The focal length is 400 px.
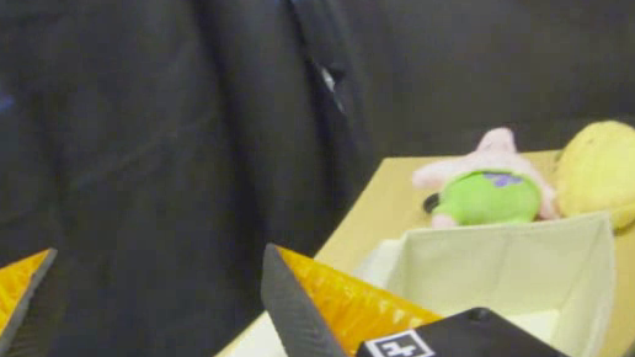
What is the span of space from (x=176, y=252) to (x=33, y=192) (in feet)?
0.895

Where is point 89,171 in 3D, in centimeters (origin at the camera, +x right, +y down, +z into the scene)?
(-32.7, -0.2, 52.1)

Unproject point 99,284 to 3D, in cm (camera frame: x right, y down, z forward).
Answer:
(-32.0, 20.9, 55.3)

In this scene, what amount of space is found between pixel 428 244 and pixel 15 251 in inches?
20.41

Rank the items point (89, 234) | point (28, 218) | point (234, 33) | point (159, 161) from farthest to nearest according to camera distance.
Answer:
point (234, 33) → point (159, 161) → point (89, 234) → point (28, 218)

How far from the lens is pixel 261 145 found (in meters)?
0.779

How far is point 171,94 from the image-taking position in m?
0.604

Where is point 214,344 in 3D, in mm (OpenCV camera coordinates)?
(-172, 396, 754)

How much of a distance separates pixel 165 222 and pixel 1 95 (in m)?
0.348

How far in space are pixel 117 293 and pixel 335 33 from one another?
0.702 metres

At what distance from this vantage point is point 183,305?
68.3 cm

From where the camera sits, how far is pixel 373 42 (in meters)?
0.798

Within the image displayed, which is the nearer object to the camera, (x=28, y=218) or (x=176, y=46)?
(x=28, y=218)

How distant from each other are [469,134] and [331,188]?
13.13 inches

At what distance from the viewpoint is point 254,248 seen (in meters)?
0.790

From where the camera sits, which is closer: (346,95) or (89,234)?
(89,234)

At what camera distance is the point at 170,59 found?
592mm

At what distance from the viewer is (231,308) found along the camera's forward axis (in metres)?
0.769

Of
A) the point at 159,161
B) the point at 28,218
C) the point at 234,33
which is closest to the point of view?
the point at 28,218

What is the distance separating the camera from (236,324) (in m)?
0.787

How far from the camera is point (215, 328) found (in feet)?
2.455

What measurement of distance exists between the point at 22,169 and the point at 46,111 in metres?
0.102

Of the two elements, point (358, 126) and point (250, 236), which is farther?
point (358, 126)
